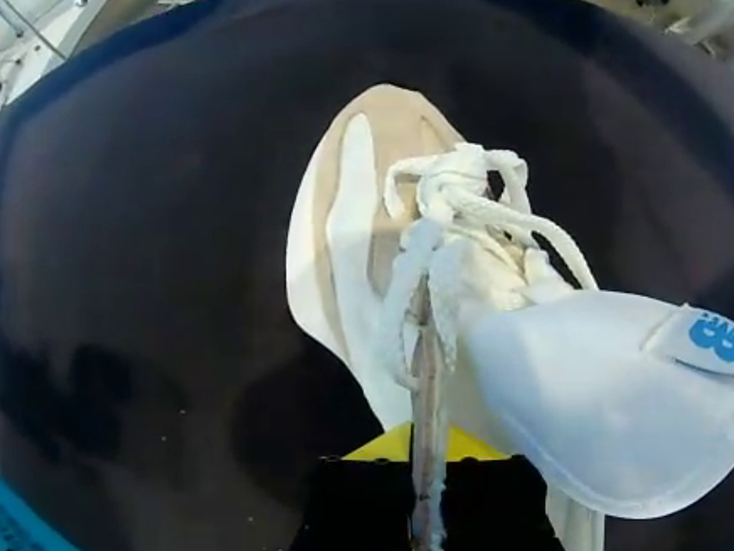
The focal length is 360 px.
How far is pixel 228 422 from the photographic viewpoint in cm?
22.1

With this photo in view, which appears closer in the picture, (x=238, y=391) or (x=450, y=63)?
(x=238, y=391)

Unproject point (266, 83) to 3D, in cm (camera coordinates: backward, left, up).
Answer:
(-26.1, 9.0, 15.9)

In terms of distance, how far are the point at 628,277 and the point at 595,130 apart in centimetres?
12.3

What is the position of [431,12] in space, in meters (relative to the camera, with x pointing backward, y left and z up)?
(-0.260, -0.048, 0.244)

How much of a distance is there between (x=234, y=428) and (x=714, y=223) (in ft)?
1.427

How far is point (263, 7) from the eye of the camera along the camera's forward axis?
0.282 m

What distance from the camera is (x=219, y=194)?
0.811ft

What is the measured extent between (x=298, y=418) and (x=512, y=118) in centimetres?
26.2

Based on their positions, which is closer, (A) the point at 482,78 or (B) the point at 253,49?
(A) the point at 482,78

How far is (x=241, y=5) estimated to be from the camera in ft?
0.940

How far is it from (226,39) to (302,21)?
0.079m

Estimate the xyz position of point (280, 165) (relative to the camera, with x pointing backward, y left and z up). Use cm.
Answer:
(-24.5, 6.5, 7.8)

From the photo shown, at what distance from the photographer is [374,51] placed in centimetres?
25.6

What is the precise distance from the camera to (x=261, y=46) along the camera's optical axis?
0.886ft

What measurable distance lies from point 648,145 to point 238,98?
355mm

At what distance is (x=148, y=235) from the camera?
0.819 ft

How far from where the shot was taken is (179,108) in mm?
268

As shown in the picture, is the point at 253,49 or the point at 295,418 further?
the point at 253,49

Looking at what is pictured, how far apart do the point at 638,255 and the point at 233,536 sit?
1.250 ft

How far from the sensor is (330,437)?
21.3cm
